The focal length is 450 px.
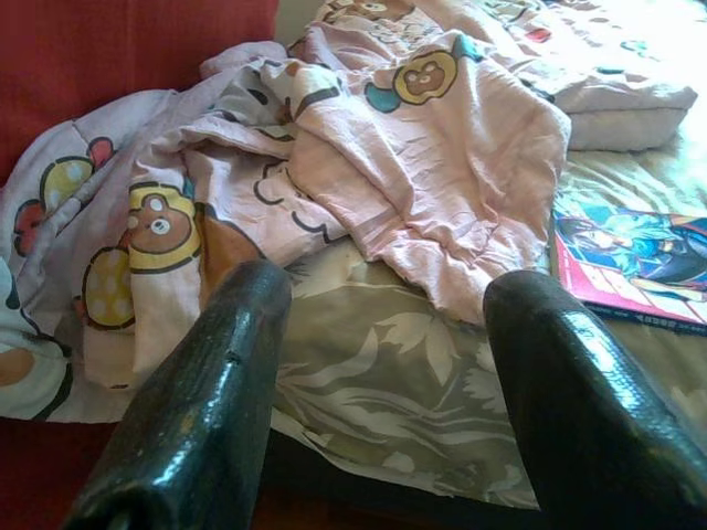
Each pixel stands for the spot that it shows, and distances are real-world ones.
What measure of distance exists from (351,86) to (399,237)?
0.23 m

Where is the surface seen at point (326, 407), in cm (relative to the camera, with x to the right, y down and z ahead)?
(-2.8, 13.4, 42.2)

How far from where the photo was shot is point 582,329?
70mm

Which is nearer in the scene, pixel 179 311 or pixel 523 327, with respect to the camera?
pixel 523 327

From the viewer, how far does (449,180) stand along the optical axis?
448mm

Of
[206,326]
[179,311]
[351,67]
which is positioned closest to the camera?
[206,326]

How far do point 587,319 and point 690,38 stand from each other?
46.65 inches

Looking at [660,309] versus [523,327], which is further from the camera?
[660,309]

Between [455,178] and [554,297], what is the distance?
15.06 inches

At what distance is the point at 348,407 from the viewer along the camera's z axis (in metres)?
0.42

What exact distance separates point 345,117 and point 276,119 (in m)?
0.09

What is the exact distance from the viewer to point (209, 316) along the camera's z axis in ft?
0.24

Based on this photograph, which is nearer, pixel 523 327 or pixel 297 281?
pixel 523 327

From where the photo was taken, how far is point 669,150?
0.58 metres

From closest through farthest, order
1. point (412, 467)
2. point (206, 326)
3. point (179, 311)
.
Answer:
point (206, 326) → point (179, 311) → point (412, 467)

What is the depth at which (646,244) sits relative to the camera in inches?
16.73

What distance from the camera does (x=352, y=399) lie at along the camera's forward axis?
0.41 m

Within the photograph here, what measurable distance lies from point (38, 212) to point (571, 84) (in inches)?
22.64

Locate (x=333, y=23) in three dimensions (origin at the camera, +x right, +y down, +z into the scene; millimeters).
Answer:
(-46, -486, 891)

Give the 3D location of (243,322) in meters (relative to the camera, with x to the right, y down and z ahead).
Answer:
(-0.018, 0.009, 0.072)

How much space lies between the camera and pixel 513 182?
42.2 cm

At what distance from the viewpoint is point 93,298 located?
0.35 meters

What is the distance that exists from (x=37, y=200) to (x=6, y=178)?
0.147 feet
